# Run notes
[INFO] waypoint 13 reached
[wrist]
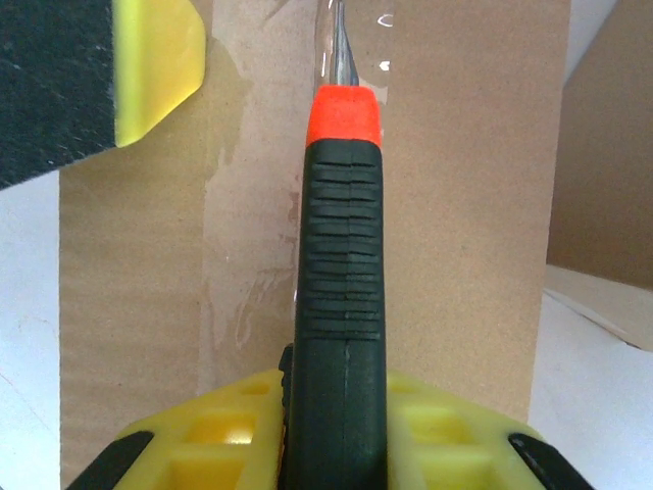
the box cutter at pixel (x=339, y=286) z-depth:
2.4 inches.
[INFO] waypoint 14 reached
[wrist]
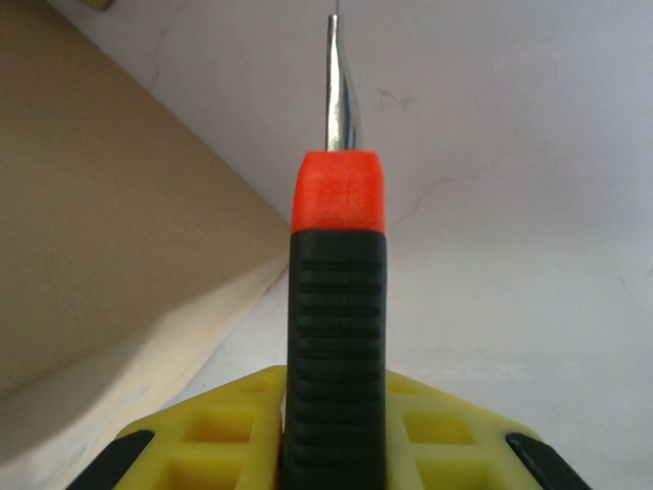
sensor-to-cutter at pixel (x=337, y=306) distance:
2.3 inches.
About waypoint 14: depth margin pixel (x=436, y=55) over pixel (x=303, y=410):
5.0 inches.
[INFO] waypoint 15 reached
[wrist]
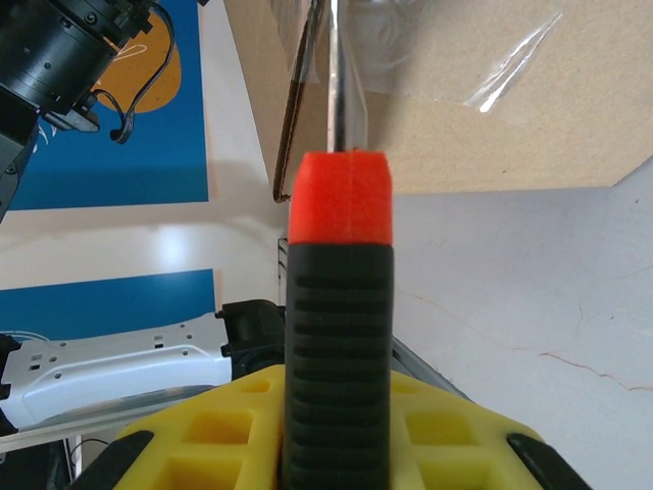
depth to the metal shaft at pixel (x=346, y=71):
2.5 inches.
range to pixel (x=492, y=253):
10.3 inches.
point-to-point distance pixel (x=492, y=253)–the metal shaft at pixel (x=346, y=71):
8.9 inches.
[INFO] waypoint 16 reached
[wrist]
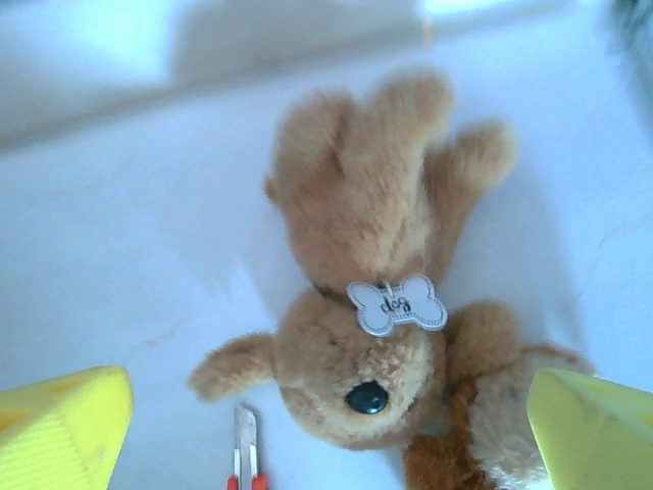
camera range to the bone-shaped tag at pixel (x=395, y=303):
8.9 inches.
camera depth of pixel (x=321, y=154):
10.0 inches.
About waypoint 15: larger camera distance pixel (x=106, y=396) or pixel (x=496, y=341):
Pixel (x=106, y=396).
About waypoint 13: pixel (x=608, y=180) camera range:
6.7 inches.
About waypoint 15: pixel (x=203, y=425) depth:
2.9 inches.
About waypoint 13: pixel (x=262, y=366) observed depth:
4.3 inches.
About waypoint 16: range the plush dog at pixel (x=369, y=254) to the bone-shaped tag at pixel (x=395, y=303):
1.3 inches.
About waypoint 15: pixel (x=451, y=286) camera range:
11.9 inches.
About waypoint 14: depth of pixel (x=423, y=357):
8.3 inches.
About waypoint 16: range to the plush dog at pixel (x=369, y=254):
9.2 inches.
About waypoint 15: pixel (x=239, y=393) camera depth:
3.1 inches.
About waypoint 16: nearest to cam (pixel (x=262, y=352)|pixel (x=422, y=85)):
Pixel (x=422, y=85).
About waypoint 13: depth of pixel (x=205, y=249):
4.2 inches.
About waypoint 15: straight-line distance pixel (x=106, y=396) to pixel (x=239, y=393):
15.0 inches.
